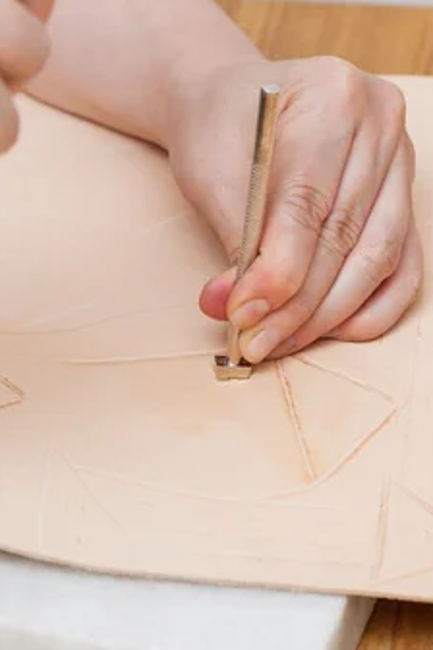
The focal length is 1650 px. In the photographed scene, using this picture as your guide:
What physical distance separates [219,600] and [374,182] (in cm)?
30

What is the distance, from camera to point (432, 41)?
135 centimetres

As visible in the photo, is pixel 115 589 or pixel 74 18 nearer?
pixel 115 589

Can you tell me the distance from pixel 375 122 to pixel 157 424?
24 cm

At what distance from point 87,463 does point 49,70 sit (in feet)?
1.22

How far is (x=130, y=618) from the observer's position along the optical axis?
2.81 ft

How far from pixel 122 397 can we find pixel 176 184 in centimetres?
21

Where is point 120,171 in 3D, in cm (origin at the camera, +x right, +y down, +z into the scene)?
(-7, -11, 115)

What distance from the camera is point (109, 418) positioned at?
0.95 metres

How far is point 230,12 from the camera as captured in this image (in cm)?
140

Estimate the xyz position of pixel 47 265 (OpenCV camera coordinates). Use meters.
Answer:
(-0.11, -0.04, 1.07)

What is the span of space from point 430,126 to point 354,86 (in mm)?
171

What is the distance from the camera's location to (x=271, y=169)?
101 centimetres

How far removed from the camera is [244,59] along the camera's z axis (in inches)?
45.0

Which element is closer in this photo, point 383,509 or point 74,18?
point 383,509

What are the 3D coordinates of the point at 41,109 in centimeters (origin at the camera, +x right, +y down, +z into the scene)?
(-13, -16, 120)

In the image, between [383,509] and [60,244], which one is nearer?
[383,509]

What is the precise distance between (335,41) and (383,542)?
587mm

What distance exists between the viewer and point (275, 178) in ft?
3.31

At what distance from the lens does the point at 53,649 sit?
0.85 metres

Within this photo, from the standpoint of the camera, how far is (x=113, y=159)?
1162 mm
